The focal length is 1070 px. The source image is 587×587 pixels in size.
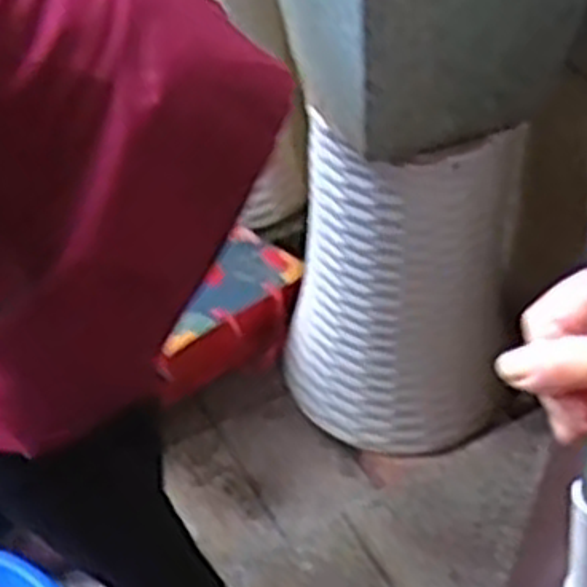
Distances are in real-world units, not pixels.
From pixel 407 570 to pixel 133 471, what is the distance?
16.16 inches

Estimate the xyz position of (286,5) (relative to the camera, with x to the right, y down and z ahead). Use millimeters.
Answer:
(-9, -351, 1306)

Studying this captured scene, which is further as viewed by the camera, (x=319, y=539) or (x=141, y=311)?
(x=319, y=539)

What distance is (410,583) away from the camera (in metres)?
1.450

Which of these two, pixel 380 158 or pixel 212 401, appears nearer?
pixel 380 158

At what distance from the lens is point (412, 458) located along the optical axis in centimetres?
161.6

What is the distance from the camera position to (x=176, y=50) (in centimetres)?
82.8

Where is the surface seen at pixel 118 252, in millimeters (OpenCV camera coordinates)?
(-144, -34, 898)

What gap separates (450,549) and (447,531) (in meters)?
0.027

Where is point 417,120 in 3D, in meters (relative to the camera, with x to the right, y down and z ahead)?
(0.140, -0.197, 1.210)

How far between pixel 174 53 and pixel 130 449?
0.636m

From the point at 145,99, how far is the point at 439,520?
90.1cm

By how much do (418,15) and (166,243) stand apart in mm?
365

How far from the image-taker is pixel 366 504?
154.9 centimetres

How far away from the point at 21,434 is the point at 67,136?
12.21 inches

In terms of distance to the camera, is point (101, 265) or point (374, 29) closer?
point (101, 265)

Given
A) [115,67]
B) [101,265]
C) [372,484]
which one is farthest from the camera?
[372,484]

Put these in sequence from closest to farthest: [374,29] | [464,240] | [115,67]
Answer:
[115,67] → [374,29] → [464,240]

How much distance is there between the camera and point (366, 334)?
1521 millimetres

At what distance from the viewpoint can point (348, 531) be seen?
1.503m

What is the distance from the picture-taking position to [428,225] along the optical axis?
1.359 m

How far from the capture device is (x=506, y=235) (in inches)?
55.30

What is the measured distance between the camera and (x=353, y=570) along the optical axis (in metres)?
1.459
